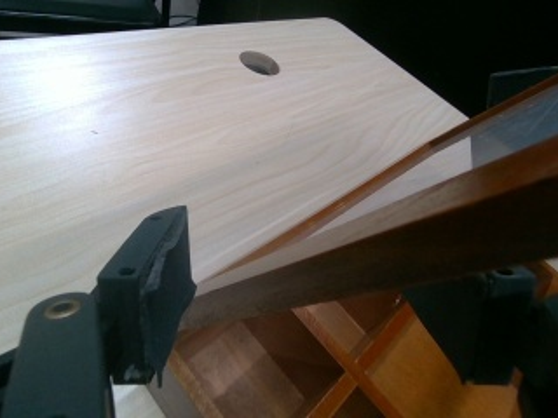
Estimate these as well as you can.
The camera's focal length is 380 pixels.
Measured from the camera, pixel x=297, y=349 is 20.9 centimeters away.
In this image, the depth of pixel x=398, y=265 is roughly 6.5 centimeters.
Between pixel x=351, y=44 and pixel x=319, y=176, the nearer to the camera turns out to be pixel x=319, y=176.
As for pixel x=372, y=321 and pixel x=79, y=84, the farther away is pixel x=79, y=84.
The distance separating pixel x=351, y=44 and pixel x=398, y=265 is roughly 58.2 centimeters.
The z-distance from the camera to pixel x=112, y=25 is 84.3 centimeters.
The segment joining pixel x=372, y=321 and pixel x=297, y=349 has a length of 6.9 centimeters.
